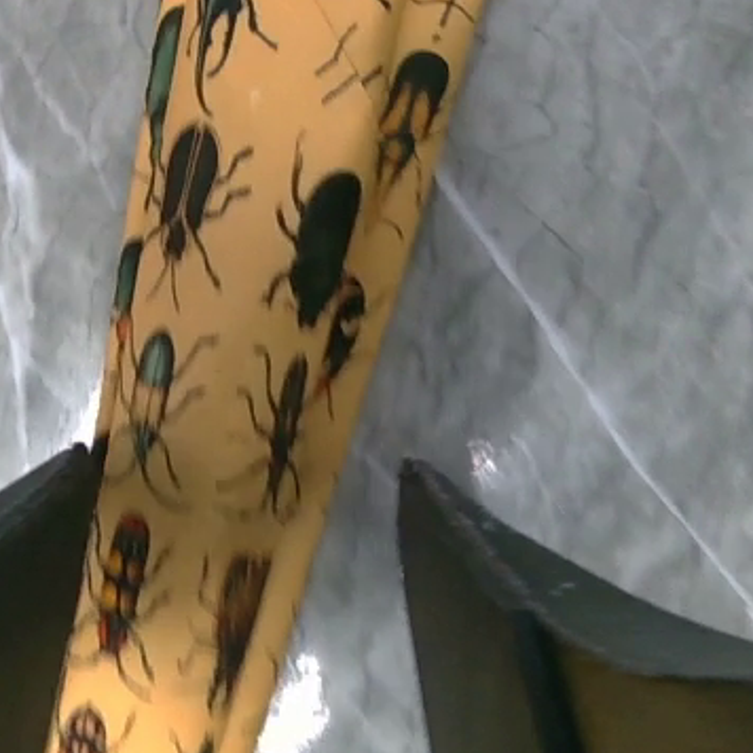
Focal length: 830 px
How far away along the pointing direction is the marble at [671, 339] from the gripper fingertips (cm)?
About 2.0 cm along the axis.
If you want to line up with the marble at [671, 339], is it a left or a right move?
Looks like right.
